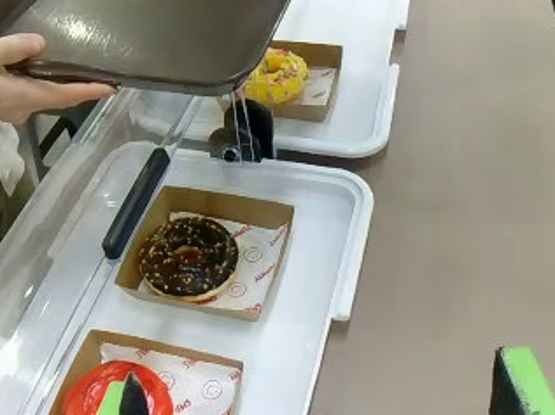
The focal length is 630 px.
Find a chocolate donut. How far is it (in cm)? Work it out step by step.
Position in the image: (188, 260)
Endpoints: (139, 260), (237, 260)
Size in pixels = 237 - 139 = 98 px
Physical size ~ 9.3 cm
Depth = focal length * physical size / size in pixels = 630 * 9.3 / 98 = 59.8 cm
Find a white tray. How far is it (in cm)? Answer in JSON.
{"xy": [352, 7], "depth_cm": 92.5}
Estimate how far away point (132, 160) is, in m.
0.455
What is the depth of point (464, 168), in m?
0.693
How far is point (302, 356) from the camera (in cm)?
53.5
